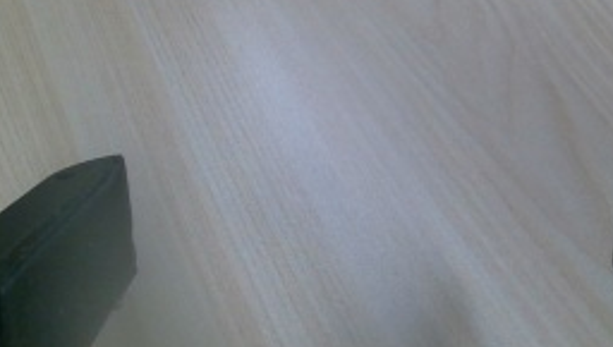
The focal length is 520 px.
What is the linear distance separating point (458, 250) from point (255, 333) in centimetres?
6.4

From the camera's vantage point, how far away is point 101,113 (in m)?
0.172

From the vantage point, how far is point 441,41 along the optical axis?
0.596 feet

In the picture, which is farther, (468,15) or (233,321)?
(468,15)

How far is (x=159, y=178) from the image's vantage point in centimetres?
16.4

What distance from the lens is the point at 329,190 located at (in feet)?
0.535

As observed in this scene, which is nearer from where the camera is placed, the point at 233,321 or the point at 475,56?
the point at 233,321

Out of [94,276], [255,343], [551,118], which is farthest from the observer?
[551,118]

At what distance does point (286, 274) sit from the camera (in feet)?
0.507

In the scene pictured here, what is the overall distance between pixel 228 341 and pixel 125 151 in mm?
67

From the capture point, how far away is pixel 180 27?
18.3 centimetres

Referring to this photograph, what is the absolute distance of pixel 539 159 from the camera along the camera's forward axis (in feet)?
0.546

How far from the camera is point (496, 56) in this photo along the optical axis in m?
0.180

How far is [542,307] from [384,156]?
0.064 metres

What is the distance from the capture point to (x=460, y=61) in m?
0.179

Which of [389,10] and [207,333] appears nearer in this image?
[207,333]

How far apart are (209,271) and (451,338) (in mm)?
72

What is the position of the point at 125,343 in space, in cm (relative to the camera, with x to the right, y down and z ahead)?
(-5.0, 4.7, 14.8)

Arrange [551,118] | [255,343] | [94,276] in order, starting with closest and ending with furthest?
[94,276] → [255,343] → [551,118]

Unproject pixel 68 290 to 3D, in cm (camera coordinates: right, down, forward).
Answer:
(-3.3, 1.6, 7.5)

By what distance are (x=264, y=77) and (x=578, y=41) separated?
0.114 m

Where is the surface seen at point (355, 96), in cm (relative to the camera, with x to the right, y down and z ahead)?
(1.7, -2.6, 17.4)

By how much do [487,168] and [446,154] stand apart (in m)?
0.014
